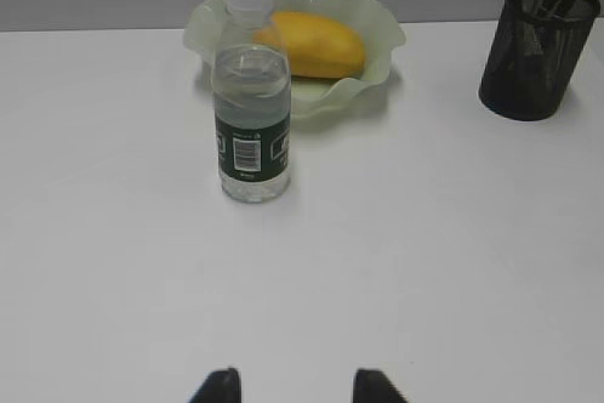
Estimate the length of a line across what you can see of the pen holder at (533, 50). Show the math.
Real span ≈ 7.4 cm
Edges: (494, 36), (577, 59)
Apparent span = √((577 - 494)² + (59 - 36)²) = 86 px
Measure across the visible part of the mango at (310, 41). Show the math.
Real span ≈ 6.0 cm
Edges: (308, 78), (312, 15)
Apparent span = √((312 - 308)² + (78 - 15)²) = 63 px
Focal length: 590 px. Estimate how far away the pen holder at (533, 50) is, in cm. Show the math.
Distance = focal length · real span / apparent span = 590 · 7.4 / 86 = 50.8 cm
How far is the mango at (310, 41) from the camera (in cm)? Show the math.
Distance = focal length · real span / apparent span = 590 · 6.0 / 63 = 56.2 cm
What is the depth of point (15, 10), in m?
0.67
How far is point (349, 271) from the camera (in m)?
0.45
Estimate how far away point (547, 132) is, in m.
0.57
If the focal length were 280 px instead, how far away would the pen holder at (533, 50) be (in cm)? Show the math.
Distance = focal length · real span / apparent span = 280 · 7.4 / 86 = 24.1 cm
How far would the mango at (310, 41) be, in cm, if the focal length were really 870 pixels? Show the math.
Distance = focal length · real span / apparent span = 870 · 6.0 / 63 = 82.9 cm
